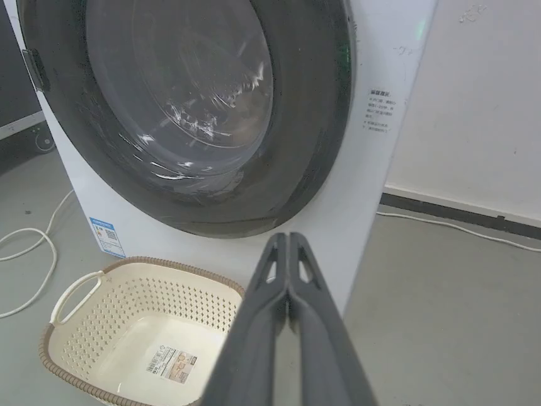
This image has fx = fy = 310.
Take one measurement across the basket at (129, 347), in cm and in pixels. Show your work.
Physical size ~ 25.6 cm
Opposite edges: (105, 404), (166, 260)
Size in pixels = sqrt((166 - 105)**2 + (404 - 260)**2) = 156 px
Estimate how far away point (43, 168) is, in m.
1.146
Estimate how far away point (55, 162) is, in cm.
118.5
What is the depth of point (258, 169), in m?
0.410
